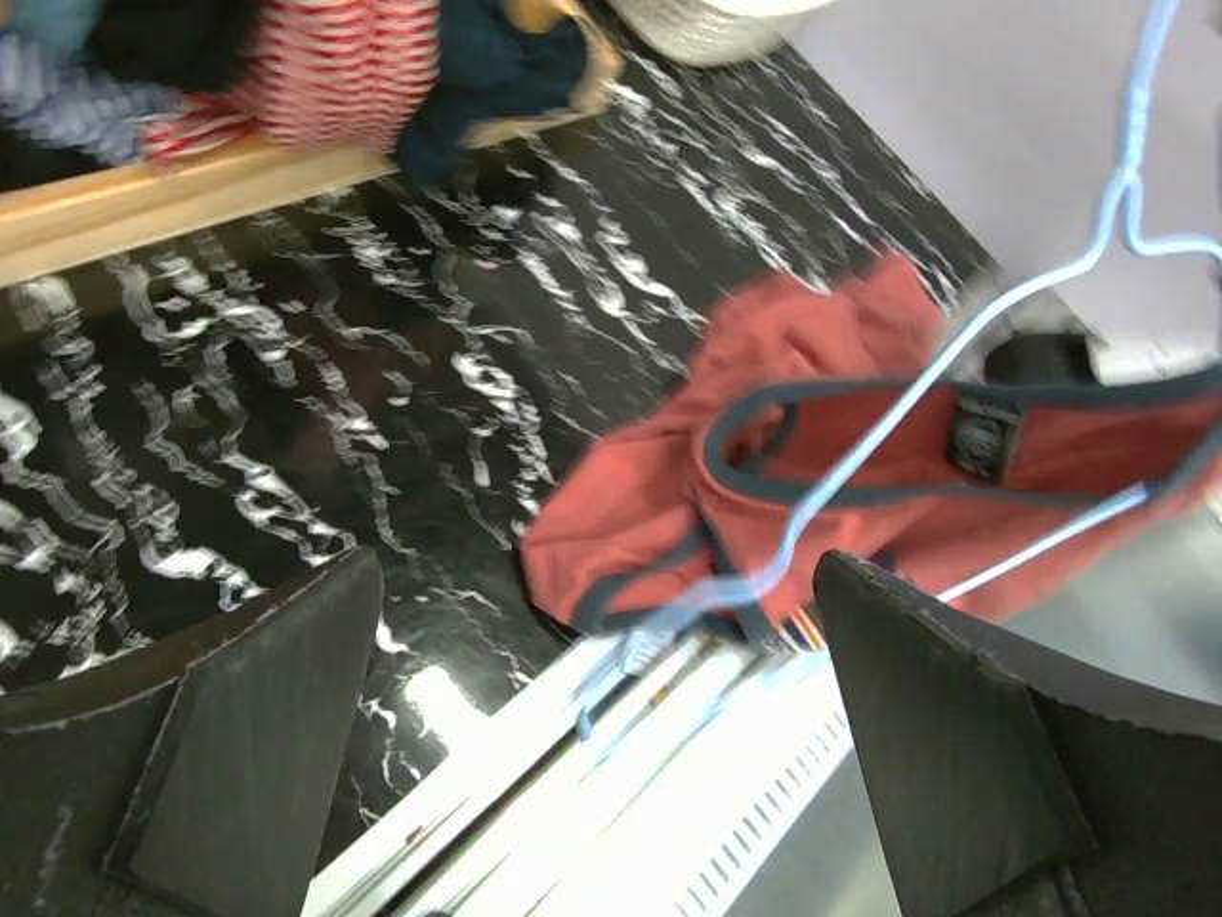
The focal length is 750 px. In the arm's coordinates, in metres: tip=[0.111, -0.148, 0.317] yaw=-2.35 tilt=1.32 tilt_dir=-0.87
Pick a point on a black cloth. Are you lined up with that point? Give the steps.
Black cloth: at (184, 46)
Spot straight below the gripper: (420, 721)
Error right in the picture ~ -0.166 m
Error up in the picture ~ 0.294 m
Picture right, in the arm's axes = (cos(yaw), sin(yaw)) = (cos(-2.35), sin(-2.35)) = (-0.703, -0.711)
Picture up, in the arm's axes = (-sin(yaw), cos(yaw)) = (0.711, -0.703)
Move = error right * picture right + error up * picture up = -0.166 * (-0.703, -0.711) + 0.294 * (0.711, -0.703) = (0.326, -0.089) m
Target = tip + move = (0.111, -0.148) + (0.326, -0.089) = (0.437, -0.237) m
Distance to move = sqrt(0.326**2 + (-0.089)**2) = 0.338 m
Lined up (within 0.02 m)? 0.338 >= 0.02, so no
